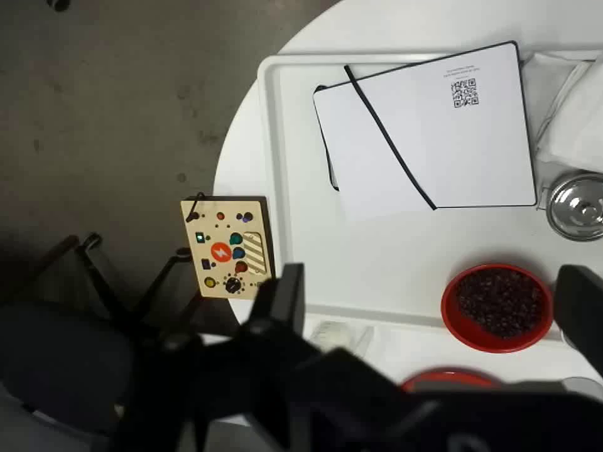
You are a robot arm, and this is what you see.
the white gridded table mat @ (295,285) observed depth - No white gridded table mat in view.
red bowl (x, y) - (497,308)
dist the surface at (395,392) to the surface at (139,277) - 2057 mm.
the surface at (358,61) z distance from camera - 639 mm.
